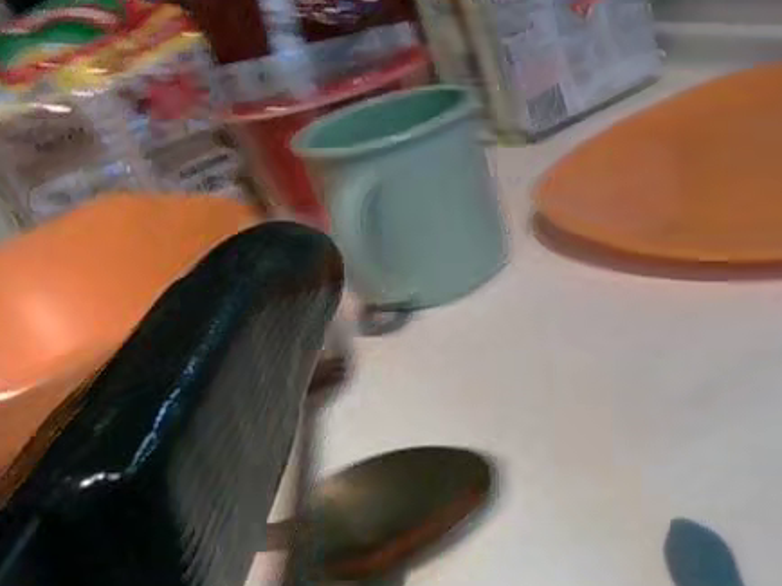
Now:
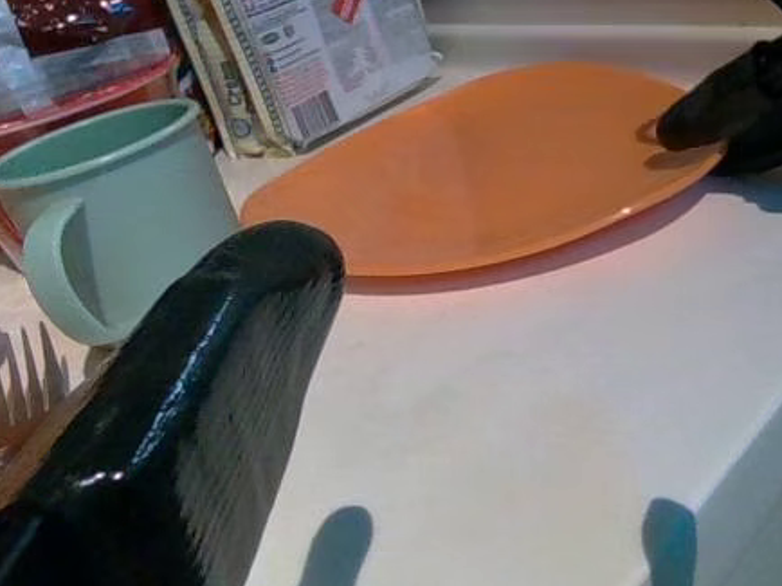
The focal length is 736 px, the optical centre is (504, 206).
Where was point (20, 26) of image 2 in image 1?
[297, 17]
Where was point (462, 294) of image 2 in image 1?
[723, 289]
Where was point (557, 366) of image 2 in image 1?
out of view
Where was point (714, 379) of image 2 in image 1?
out of view
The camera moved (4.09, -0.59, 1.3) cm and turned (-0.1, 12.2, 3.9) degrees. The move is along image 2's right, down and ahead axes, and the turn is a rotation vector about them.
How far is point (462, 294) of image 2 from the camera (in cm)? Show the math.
Match in image 1: (723, 289)
Lens distortion: small
Corrected for the turn = (723, 289) rotated by (0.1, -12.2, -3.9) degrees = (565, 275)
Disparity in x = 565 - 462 = 103 px
Pixels from centre = 565 - 504 = 61 px
Depth = (focal length × move right - pixels from centre × move ahead) / disparity = (736 × 4.09 - 61 × 1.3) / 103 = (3010.24 - 79.3) / 103 = 2930.94 / 103 = 28.5 cm
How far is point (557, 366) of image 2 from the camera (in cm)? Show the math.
Match in image 1: out of view, so can't triangulate
Estimated depth ≈ 23.3 cm
